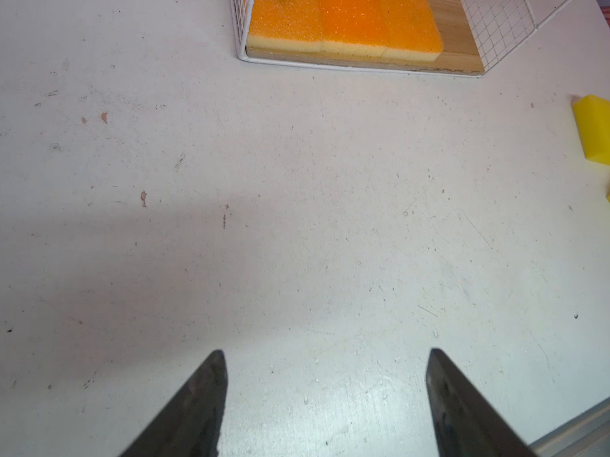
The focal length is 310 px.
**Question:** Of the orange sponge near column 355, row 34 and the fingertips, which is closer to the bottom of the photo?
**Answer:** The fingertips are nearer the bottom of the photo than the orange sponge near column 355, row 34.

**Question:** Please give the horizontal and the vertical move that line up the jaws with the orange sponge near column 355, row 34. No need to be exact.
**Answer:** Just 1 inch to the right and 3 inches up.

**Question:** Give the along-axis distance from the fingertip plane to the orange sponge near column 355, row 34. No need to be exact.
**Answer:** 10 inches.

